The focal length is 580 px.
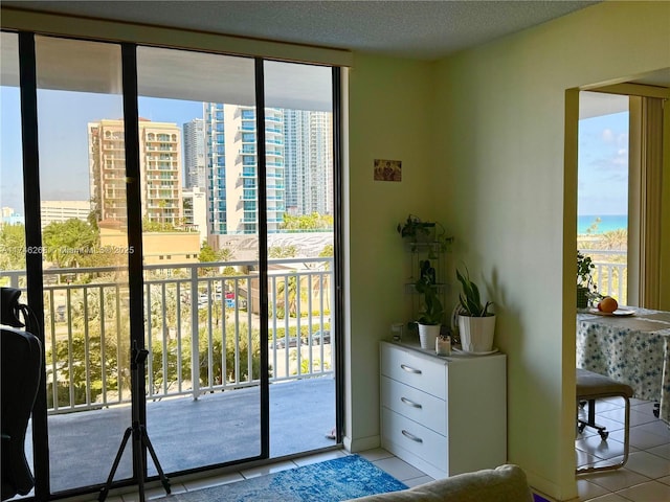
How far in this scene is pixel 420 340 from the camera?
140 inches

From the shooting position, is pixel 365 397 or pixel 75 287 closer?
pixel 75 287

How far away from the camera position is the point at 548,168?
301 cm

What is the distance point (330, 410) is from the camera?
4375 mm

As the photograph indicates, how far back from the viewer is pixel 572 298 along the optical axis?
118 inches

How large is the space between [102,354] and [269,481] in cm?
117

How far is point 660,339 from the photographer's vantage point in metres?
3.32

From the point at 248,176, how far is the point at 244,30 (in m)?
0.81

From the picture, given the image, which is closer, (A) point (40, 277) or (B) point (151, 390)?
(A) point (40, 277)

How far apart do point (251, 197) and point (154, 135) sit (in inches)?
25.4

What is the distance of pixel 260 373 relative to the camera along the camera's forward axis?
348cm

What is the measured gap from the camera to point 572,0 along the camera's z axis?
2.68 m

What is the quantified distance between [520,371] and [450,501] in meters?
2.03

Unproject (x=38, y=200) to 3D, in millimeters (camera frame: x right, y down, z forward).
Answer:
(-1518, -260, 2943)

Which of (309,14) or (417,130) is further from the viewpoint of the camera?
(417,130)

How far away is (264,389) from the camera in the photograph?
3.48 m

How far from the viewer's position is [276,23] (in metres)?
2.97

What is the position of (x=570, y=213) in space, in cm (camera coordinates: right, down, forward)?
(120, -19, 294)

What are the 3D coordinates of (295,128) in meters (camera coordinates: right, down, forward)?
(-0.29, -0.90, 4.20)

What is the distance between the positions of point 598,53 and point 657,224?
2.63m

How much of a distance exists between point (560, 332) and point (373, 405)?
133 centimetres
